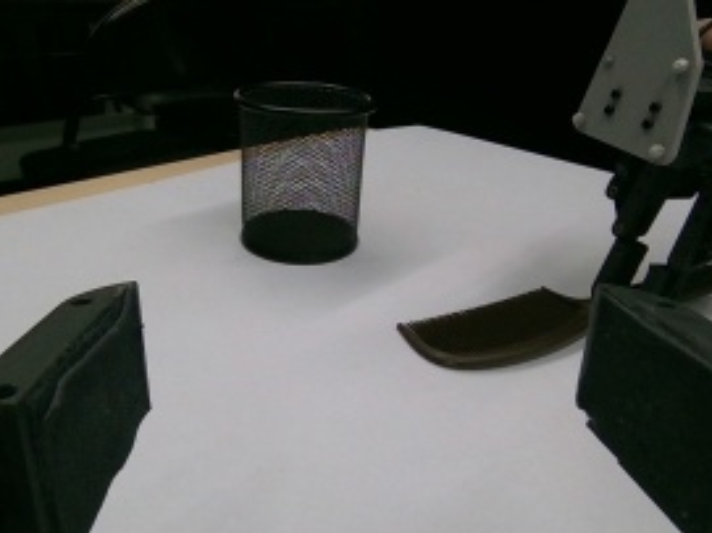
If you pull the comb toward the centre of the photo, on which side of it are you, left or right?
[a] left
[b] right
a
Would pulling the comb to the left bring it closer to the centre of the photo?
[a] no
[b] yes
b
